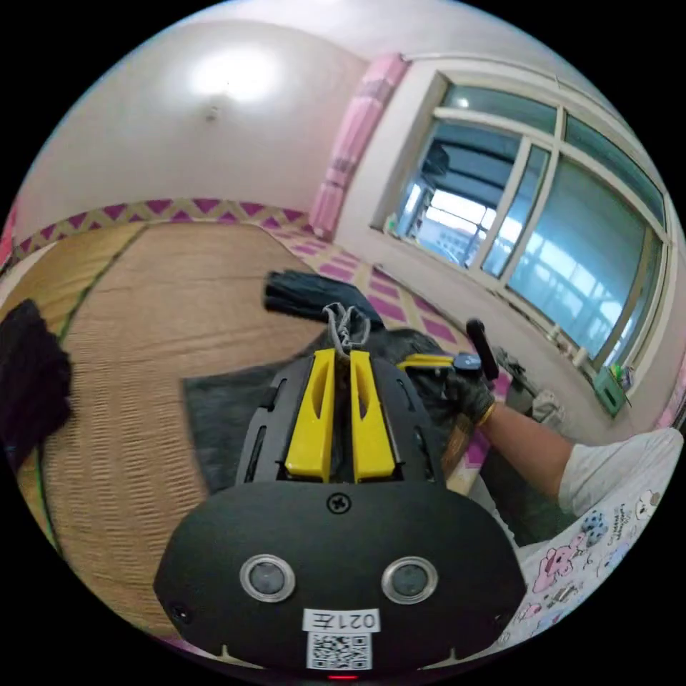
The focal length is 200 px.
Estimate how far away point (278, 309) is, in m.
0.525
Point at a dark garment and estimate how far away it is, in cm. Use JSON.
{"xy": [296, 294], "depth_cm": 55.2}
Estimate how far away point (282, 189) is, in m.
1.318
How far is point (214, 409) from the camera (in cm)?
25.1
